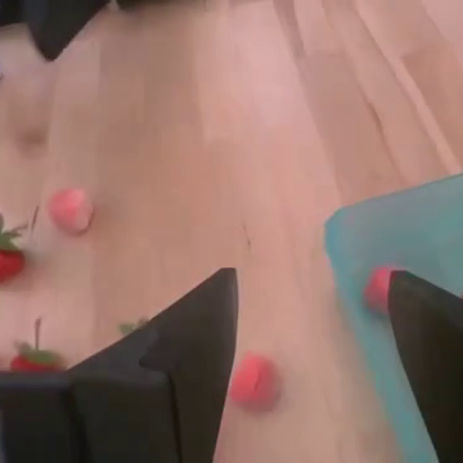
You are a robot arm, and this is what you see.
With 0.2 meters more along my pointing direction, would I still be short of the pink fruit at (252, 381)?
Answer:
no
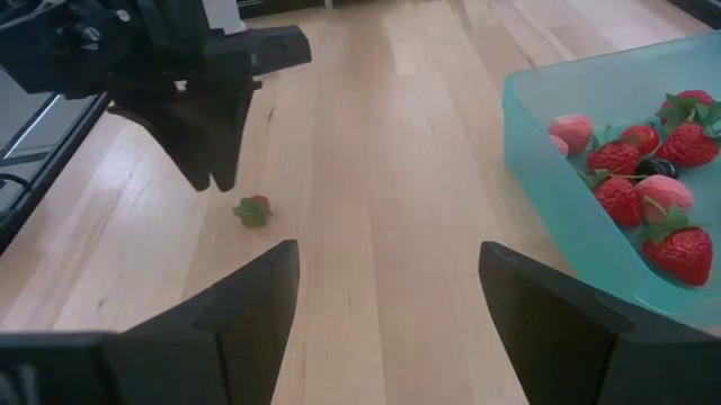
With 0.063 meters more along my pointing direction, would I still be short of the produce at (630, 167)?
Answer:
yes
